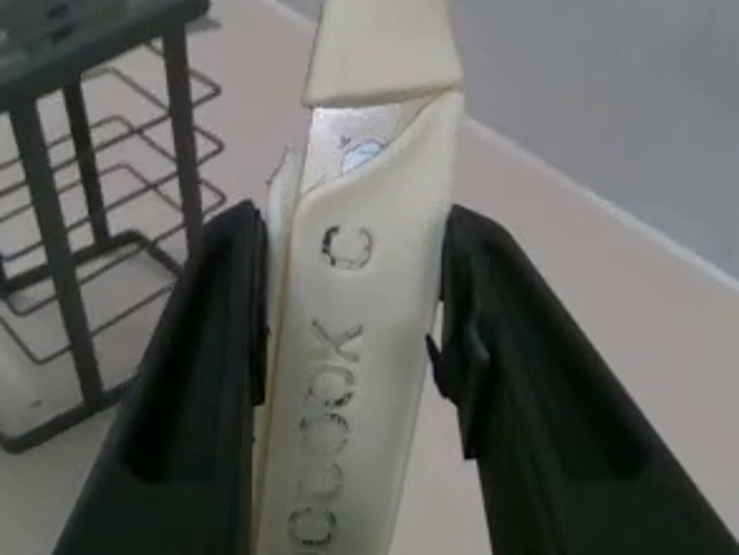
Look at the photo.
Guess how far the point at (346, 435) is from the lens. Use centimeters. 11.8 cm.
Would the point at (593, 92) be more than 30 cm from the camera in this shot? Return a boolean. True
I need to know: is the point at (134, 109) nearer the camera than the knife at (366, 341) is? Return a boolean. False
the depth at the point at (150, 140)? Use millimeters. 606 mm.
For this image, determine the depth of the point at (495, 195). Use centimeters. 61.2 cm.
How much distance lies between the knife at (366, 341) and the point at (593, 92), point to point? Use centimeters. 55.7 cm.
